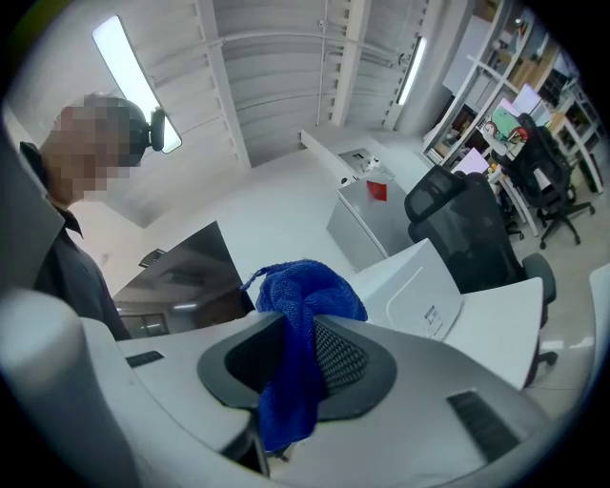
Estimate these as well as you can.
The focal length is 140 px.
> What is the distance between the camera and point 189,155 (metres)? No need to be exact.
I'd estimate 1.3 metres.
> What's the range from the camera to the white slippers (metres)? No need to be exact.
No white slippers in view, so I can't say.
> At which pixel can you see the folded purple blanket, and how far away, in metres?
There isn't a folded purple blanket in this view.
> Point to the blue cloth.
300,319
